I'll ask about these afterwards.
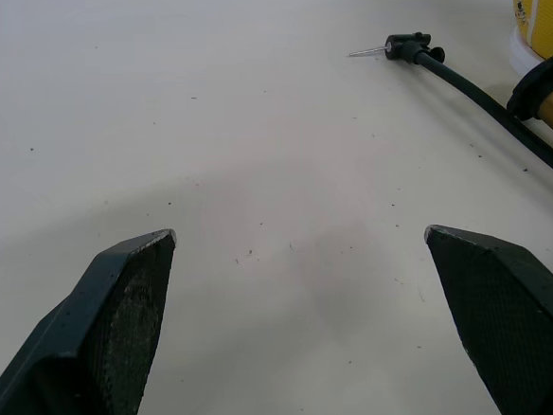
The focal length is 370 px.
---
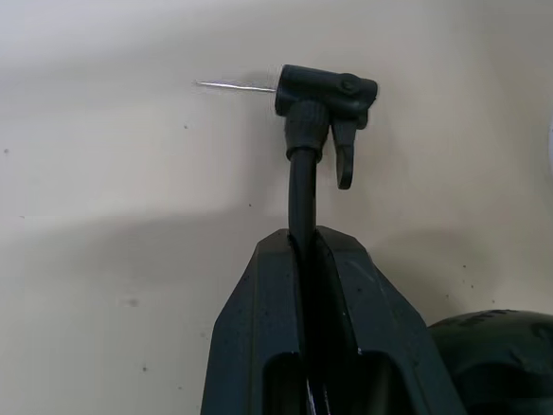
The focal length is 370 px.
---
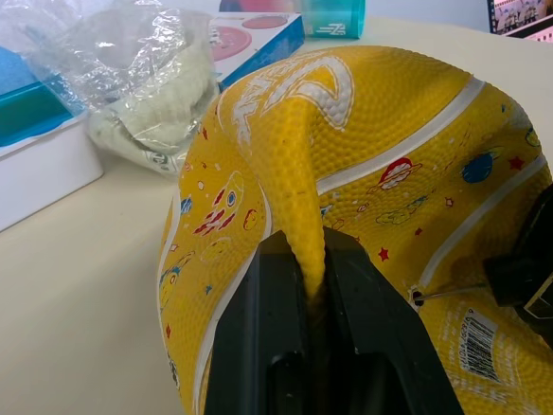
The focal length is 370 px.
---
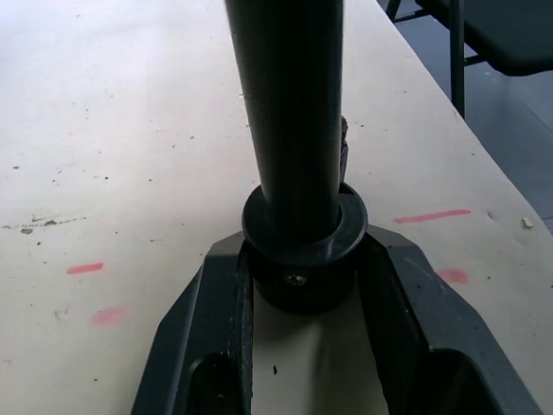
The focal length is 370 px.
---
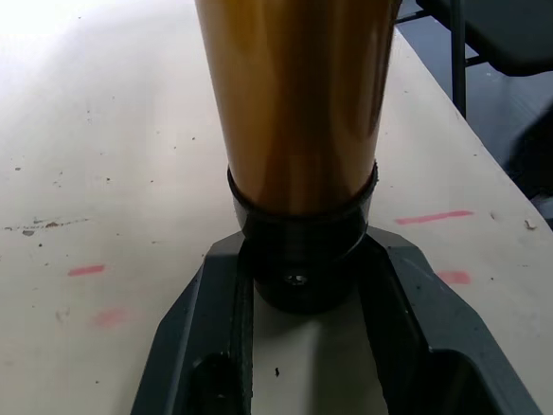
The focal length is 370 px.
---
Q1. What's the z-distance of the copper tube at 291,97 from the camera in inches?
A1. 2.1 inches

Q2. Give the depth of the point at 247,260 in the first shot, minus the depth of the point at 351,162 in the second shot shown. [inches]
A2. 1.6 inches

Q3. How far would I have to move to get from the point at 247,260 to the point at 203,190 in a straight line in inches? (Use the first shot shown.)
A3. 1.6 inches

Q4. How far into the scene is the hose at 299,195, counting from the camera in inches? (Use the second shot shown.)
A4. 3.7 inches

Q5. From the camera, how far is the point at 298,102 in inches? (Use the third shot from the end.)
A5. 3.2 inches

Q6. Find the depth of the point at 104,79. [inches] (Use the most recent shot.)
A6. 7.4 inches

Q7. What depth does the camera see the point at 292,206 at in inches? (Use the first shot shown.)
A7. 6.4 inches

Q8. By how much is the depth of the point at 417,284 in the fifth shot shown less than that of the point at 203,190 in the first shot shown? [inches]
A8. 3.8 inches

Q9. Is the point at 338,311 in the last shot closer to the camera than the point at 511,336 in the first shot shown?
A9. No

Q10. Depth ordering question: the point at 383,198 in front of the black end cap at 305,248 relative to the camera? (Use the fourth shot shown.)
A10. No

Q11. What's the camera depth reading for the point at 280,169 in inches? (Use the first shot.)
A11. 6.9 inches

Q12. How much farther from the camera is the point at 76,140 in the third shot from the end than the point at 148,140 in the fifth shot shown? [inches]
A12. 6.3 inches

